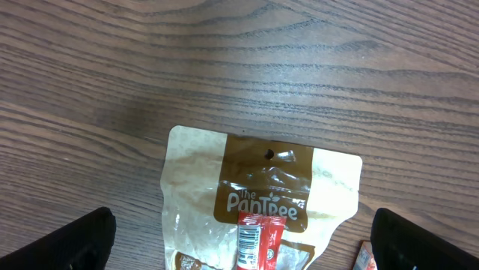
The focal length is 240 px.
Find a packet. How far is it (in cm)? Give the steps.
Pixel: (232, 173)
Edges: (164, 196), (339, 223)
Size in pixels = sqrt((339 - 164)^2 + (223 - 196)^2) = 177 px
Actual size: about 13.8 cm
Distance from the camera = focal length * actual size / size in pixels = 240 * 13.8 / 177 = 18.7 cm
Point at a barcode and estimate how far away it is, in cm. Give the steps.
Pixel: (248, 231)
Edges: (238, 247), (258, 247)
Size in pixels = 258 - 238 = 20 px
Actual size: about 1.4 cm
Distance from the camera = focal length * actual size / size in pixels = 240 * 1.4 / 20 = 16.8 cm
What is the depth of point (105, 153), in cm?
18.8
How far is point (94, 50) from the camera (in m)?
0.172
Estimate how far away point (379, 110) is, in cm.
19.4
